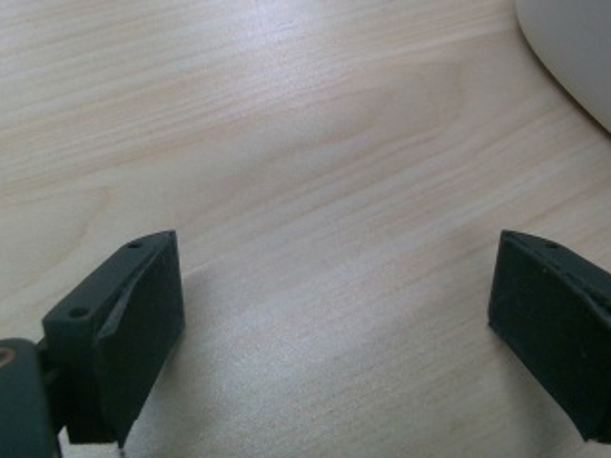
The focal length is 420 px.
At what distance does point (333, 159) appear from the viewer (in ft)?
0.492

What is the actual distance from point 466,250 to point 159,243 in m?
0.095

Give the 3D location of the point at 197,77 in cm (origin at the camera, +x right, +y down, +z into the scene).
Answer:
(-4.4, -6.2, 16.7)

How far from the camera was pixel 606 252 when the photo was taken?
13.6 centimetres

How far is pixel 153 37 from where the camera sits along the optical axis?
0.583ft

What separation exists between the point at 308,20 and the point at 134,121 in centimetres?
9.1

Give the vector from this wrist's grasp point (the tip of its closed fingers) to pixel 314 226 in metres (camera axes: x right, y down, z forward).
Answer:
(-0.004, -0.008, 0.023)

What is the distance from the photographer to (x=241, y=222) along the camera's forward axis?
0.446ft

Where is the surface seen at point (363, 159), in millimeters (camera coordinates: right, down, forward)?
(21, -25, 150)

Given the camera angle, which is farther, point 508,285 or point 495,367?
point 495,367

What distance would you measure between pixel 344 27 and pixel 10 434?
18.6 centimetres

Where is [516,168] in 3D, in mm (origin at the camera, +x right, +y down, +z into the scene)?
(76, -22, 151)

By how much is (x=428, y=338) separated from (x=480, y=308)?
1.9 cm

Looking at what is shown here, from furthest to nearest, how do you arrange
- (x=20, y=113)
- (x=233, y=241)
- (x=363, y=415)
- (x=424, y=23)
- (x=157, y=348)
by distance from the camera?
(x=424, y=23)
(x=20, y=113)
(x=233, y=241)
(x=363, y=415)
(x=157, y=348)

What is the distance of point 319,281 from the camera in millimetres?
127

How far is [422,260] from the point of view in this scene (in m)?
0.132

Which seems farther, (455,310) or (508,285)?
(455,310)

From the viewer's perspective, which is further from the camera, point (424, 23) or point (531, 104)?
point (424, 23)

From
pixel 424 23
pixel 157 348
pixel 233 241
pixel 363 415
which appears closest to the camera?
pixel 157 348

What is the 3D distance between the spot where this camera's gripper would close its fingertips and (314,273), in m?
0.017

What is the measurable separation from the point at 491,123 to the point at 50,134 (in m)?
0.166

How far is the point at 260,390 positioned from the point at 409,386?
0.133ft

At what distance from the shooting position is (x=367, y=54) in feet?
0.580

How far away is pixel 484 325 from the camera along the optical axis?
123mm

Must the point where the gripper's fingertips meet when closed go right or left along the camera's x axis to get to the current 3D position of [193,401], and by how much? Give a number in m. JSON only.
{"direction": "left", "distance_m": 0.037}

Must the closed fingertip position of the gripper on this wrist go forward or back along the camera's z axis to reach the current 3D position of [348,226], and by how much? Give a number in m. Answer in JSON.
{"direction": "forward", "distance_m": 0.023}

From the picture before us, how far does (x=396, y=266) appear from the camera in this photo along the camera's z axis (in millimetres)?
131
